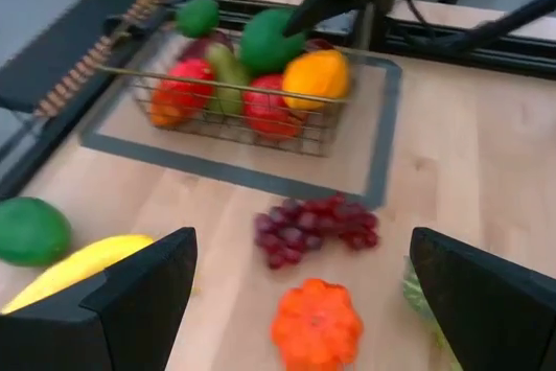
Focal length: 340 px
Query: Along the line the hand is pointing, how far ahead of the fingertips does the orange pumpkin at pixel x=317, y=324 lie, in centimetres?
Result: Roughly 11.7 cm ahead of the tips.
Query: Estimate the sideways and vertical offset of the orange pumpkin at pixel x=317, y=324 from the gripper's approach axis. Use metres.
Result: To center the orange pumpkin at pixel x=317, y=324 on the tool axis, the gripper moves 0.025 m right and 0.139 m down.
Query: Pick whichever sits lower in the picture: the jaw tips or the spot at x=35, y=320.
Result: In the picture, the spot at x=35, y=320 appears lower than the jaw tips.
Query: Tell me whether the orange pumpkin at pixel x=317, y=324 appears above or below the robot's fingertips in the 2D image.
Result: The orange pumpkin at pixel x=317, y=324 appears below the robot's fingertips in the 2D image.
